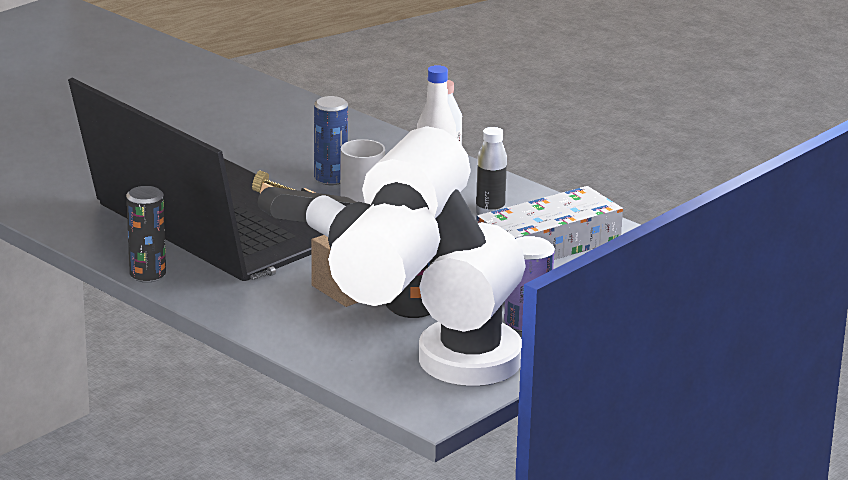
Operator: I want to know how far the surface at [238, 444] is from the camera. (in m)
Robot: Approximately 4.74 m.
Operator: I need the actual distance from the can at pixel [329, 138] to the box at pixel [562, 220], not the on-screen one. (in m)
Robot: Approximately 0.42 m.
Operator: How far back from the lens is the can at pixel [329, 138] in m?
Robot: Approximately 3.63 m.
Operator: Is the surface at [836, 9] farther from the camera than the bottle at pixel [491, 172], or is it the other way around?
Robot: The surface at [836, 9].
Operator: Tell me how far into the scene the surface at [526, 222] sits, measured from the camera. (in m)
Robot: Approximately 3.44 m.
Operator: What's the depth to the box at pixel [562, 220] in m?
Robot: Approximately 3.45 m.
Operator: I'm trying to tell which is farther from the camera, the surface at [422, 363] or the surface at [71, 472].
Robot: The surface at [71, 472].
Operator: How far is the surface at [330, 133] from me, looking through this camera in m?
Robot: Approximately 3.63 m.
